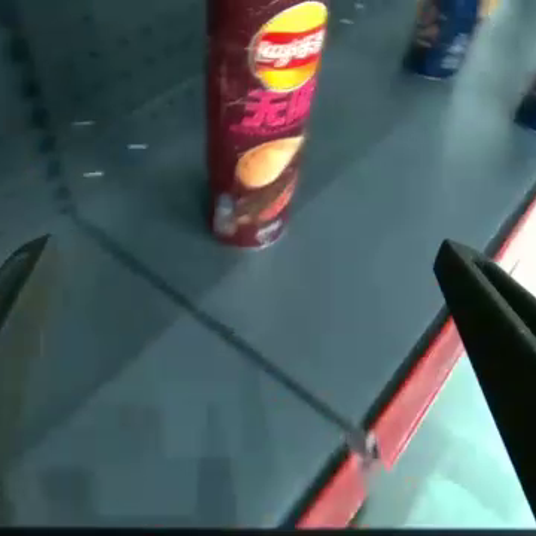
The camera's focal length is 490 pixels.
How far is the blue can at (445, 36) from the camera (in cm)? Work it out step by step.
True size ~ 5.9 cm
Opposite edges: (416, 28), (469, 43)
Apparent size = sqrt((469 - 416)**2 + (43 - 28)**2) = 55 px
Depth = focal length * true size / apparent size = 490 * 5.9 / 55 = 52.6 cm
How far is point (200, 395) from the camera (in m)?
0.32
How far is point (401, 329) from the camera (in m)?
0.35
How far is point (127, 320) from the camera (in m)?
0.36
